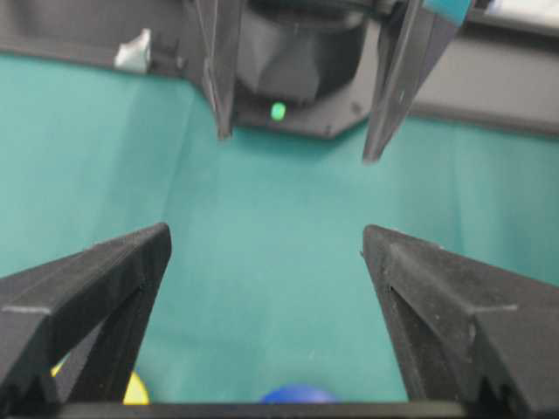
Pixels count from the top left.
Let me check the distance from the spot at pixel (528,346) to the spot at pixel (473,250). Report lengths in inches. 15.1
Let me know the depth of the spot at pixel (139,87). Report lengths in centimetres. 48.1
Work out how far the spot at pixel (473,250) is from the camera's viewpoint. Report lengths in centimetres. 44.2
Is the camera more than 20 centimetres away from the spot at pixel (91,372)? No
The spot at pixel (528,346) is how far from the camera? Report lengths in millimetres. 79
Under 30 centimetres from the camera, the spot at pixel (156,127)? No
